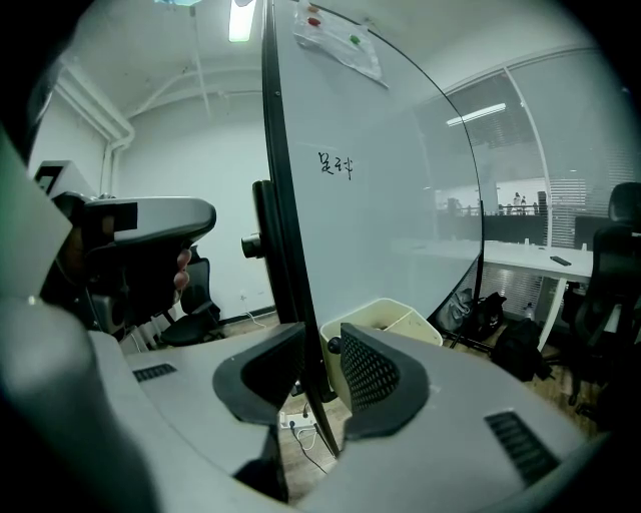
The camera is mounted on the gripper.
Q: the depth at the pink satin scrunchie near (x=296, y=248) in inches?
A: pink satin scrunchie not visible
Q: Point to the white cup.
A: not visible
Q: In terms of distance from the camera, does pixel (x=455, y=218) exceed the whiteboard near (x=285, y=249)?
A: yep
